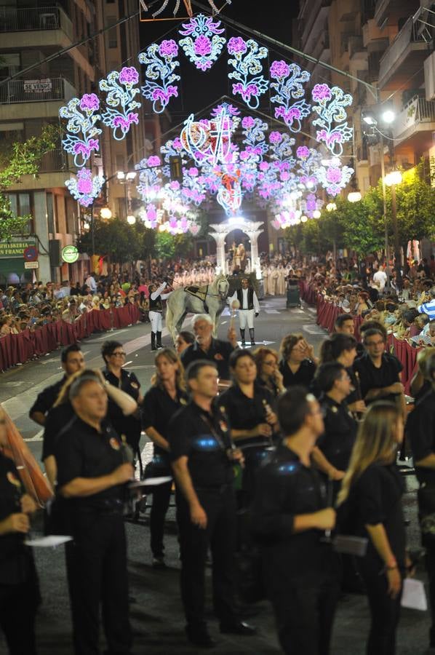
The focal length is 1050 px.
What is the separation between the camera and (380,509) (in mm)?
5371

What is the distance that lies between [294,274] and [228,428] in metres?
40.5

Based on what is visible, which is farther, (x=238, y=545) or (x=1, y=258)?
(x=1, y=258)

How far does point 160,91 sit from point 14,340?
14025 mm

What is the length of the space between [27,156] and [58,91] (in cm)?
1849

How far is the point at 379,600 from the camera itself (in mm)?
5430

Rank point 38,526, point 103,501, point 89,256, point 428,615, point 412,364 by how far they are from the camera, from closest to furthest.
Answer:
point 103,501 → point 428,615 → point 38,526 → point 412,364 → point 89,256

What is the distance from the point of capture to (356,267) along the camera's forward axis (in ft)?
172

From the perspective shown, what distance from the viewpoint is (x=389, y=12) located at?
45781mm

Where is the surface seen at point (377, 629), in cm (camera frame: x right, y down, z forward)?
(84, 158, 546)

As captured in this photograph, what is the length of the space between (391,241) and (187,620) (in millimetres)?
32986

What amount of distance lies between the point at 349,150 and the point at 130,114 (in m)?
32.9

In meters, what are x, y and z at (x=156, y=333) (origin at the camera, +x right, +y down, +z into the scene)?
(-1.59, 0.16, 27.36)

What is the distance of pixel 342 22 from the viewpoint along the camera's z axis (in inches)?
2825

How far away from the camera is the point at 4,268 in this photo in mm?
47188

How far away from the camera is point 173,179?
143ft

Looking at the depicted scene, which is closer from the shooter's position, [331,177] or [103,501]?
[103,501]

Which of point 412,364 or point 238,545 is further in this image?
point 412,364

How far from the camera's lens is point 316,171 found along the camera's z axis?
139ft

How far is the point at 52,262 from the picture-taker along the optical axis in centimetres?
4206

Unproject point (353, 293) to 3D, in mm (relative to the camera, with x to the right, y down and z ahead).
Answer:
(3582, -893, 27641)

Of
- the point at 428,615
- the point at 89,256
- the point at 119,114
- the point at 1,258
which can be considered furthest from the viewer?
the point at 89,256

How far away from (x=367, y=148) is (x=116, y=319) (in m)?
24.0
